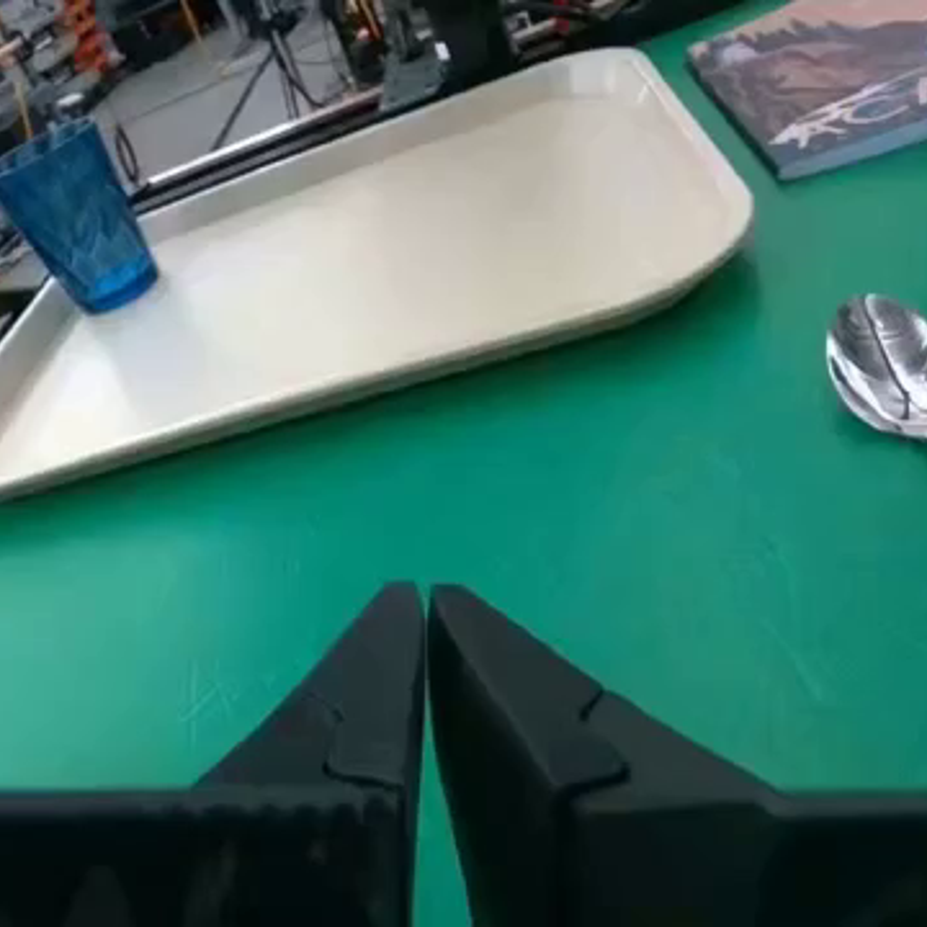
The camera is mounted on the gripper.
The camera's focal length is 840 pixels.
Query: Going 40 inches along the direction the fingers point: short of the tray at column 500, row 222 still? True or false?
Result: False.
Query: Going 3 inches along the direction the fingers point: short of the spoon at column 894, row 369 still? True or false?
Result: True.
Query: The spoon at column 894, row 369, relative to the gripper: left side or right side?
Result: right
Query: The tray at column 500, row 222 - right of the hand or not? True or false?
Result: True.
